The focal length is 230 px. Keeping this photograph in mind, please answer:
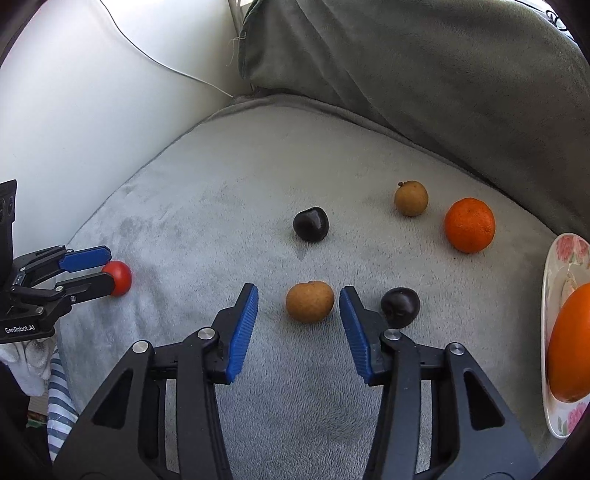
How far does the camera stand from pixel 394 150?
21.2cm

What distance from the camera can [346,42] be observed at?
0.17 m

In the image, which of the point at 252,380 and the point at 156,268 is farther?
the point at 156,268

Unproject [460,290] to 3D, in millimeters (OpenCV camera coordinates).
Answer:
(110, 38, 120)

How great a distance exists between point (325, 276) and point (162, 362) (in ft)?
0.36

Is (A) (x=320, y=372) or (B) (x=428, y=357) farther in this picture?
(A) (x=320, y=372)

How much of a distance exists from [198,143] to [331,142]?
18.5cm

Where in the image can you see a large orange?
(571, 343)

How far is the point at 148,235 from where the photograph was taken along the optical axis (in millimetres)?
188

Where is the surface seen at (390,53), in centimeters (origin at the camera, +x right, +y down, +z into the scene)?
(8.8, -16.9, 15.0)

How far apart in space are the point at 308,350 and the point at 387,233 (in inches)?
3.85

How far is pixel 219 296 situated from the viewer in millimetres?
145

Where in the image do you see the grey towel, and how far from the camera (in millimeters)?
[221, 184], 216 millimeters

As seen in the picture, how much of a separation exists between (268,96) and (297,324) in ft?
1.12

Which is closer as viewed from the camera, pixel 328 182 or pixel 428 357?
pixel 428 357

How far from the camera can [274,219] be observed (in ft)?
0.59

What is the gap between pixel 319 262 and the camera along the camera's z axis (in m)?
0.15

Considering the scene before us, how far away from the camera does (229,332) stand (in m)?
0.08

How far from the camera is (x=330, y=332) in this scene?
0.12 metres
